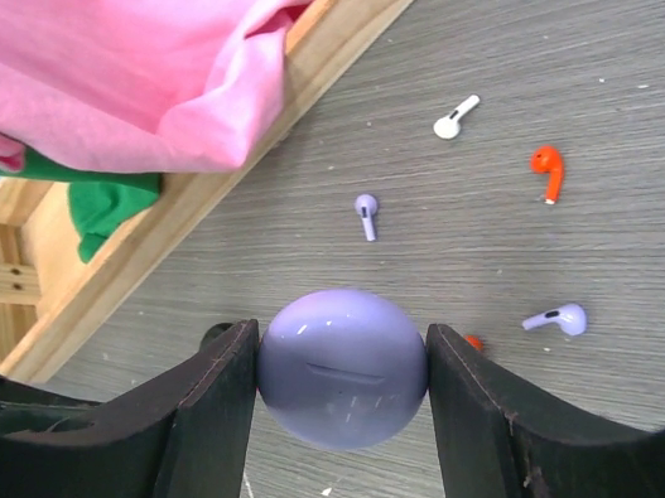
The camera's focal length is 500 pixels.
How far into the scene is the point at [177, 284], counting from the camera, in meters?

I'd estimate 0.457 meters.

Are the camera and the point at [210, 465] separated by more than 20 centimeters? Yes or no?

no

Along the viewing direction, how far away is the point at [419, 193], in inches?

Depth: 12.9 inches.

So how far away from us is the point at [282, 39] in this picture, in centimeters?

About 34.9 centimeters from the camera.

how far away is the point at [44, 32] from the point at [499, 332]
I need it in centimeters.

~32.9 centimeters

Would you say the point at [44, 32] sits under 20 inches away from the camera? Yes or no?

yes

